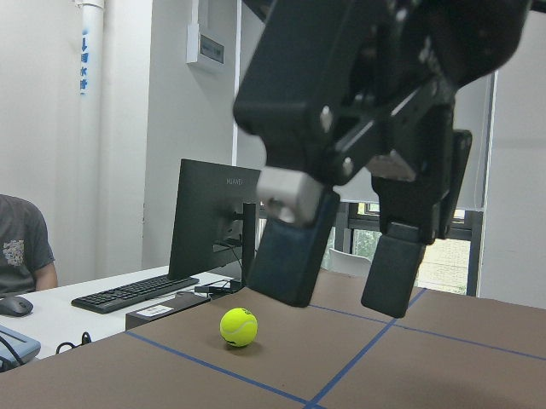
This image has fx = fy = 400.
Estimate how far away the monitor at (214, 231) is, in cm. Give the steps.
True size ≈ 31.7 cm
Edges: (210, 269), (222, 164)
Size in pixels = sqrt((222 - 210)^2 + (269 - 164)^2) = 106 px
Depth = focal length * true size / size in pixels = 400 * 31.7 / 106 = 119.6 cm
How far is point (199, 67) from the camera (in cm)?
268.9
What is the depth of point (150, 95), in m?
2.353
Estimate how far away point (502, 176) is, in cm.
212.7
